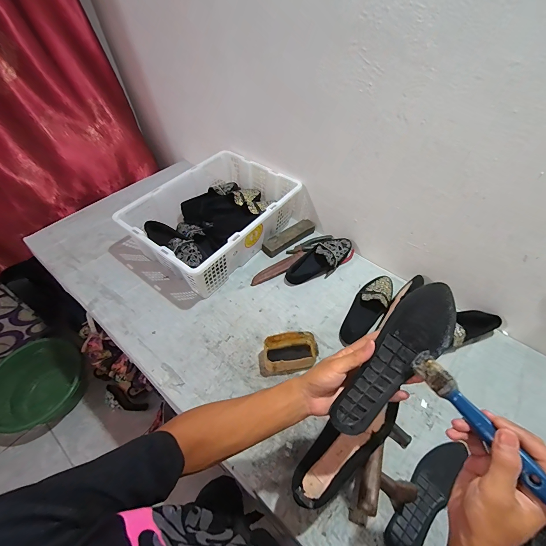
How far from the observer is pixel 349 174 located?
2.679 ft

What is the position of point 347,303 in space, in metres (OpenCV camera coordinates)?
(0.215, 0.089, 0.822)

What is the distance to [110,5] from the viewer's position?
1.160m

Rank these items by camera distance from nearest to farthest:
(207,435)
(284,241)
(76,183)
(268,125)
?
(207,435) → (284,241) → (76,183) → (268,125)

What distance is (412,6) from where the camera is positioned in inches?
19.82

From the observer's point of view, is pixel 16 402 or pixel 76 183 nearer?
pixel 76 183

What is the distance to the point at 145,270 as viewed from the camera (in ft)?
3.002

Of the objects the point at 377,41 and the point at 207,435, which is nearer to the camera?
the point at 207,435

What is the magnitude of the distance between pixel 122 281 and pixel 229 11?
1.313 m

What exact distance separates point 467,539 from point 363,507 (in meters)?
0.287

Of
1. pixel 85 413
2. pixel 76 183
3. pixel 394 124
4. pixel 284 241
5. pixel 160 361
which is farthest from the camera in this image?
pixel 85 413

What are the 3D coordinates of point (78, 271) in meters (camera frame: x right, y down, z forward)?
(-0.621, -0.004, 0.914)

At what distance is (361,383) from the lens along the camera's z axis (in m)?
0.372

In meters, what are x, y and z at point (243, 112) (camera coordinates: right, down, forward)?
(-0.165, -0.904, 1.615)

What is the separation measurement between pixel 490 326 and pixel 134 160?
1463 mm

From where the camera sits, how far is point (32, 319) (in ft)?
4.434

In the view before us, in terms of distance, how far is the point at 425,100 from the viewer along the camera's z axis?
1.914 ft

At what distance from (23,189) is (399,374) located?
4.665 feet

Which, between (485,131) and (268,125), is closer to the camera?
(485,131)

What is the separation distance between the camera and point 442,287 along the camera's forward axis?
403mm

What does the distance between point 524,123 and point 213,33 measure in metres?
1.407

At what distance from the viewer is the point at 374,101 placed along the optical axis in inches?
25.17

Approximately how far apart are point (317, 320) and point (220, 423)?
0.456 meters
